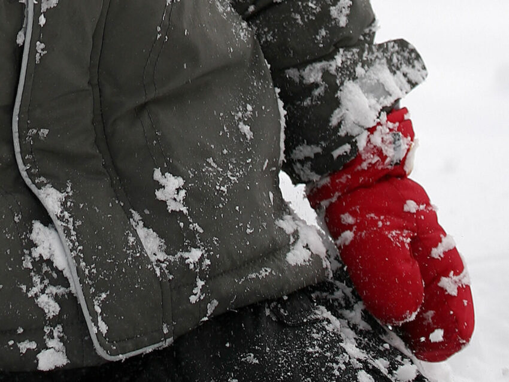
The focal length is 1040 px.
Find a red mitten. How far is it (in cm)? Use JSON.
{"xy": [397, 243], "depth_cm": 76.9}
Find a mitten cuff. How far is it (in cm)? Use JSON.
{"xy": [371, 159], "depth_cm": 77.4}
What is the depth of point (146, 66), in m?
0.67
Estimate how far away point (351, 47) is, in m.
0.77
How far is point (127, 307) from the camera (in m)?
0.66
